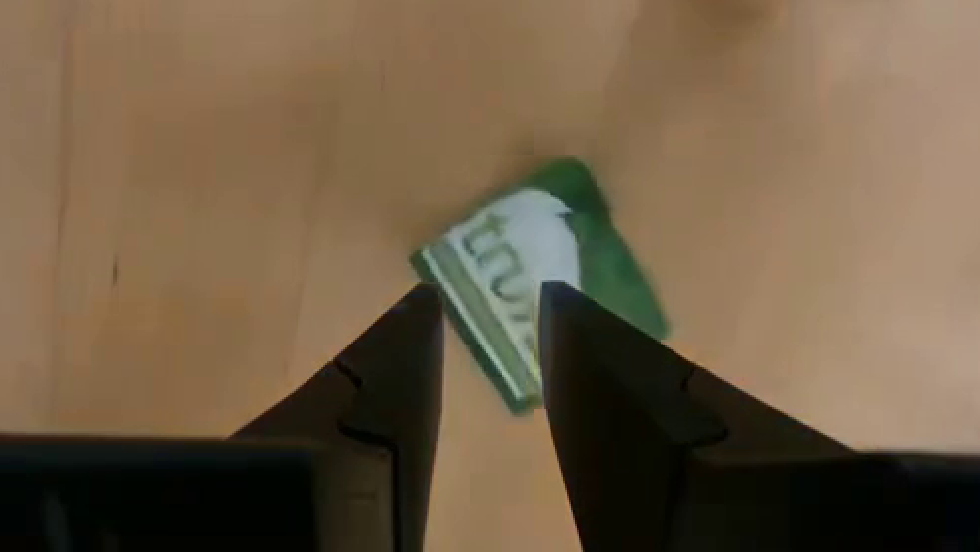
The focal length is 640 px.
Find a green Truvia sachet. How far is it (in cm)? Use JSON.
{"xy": [536, 237], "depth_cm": 12.3}
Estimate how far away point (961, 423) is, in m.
0.153
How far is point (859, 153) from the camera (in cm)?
12.6
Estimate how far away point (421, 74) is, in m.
0.115
